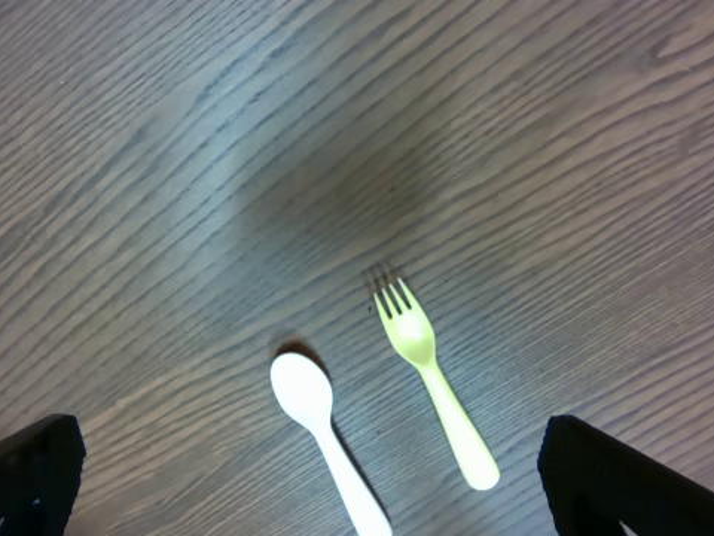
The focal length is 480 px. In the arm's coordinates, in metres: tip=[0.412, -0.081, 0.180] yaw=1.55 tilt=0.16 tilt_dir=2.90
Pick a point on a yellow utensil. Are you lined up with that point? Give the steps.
Yellow utensil: at (405, 320)
Going straight down, the gripper lands at: (294, 239)
Error right in the image ≈ 0.064 m
Error up in the image ≈ -0.047 m
Image right, in the arm's axes = (cos(yaw), sin(yaw)) = (cos(1.55), sin(1.55)) = (0.021, 1.000)
Image up, in the arm's axes = (-sin(yaw), cos(yaw)) = (-1.000, 0.021)
Move = error right × image right + error up × image up = 0.064 × (0.021, 1.000) + (-0.047) × (-1.000, 0.021) = (0.048, 0.063) m
New position = tip + move = (0.412, -0.081) + (0.048, 0.063) = (0.460, -0.018) m
Distance to move = √(0.048² + 0.063²) = 0.079 m
Lined up (within 0.02 m)? 0.079 ≥ 0.02, so no
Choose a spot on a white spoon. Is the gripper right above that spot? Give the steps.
White spoon: at (299, 380)
Going straight down, the gripper lands at: (294, 239)
Error right in the image ≈ 0.003 m
Error up in the image ≈ -0.086 m
Image right, in the arm's axes = (cos(yaw), sin(yaw)) = (cos(1.55), sin(1.55)) = (0.021, 1.000)
Image up, in the arm's axes = (-sin(yaw), cos(yaw)) = (-1.000, 0.021)
Move = error right × image right + error up × image up = 0.003 × (0.021, 1.000) + (-0.086) × (-1.000, 0.021) = (0.086, 0.001) m
New position = tip + move = (0.412, -0.081) + (0.086, 0.001) = (0.498, -0.080) m
Distance to move = √(0.086² + 0.001²) = 0.086 m
Lined up (within 0.02 m)? 0.086 ≥ 0.02, so no
